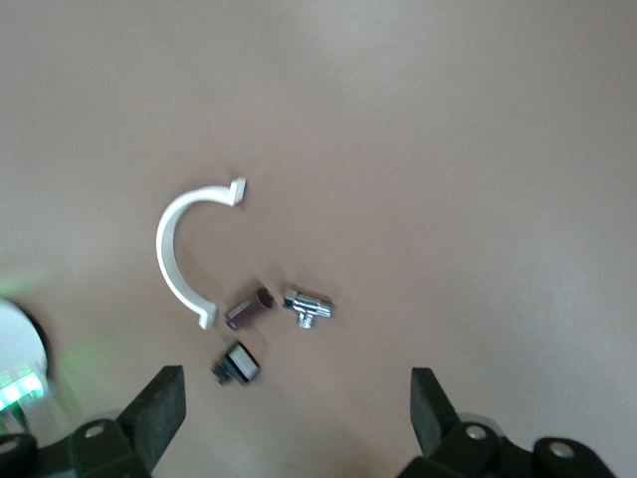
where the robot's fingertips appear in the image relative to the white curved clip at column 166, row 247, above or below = below
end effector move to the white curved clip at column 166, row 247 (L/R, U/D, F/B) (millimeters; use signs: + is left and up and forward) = (192, 27, 340)
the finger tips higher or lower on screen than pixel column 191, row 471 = higher
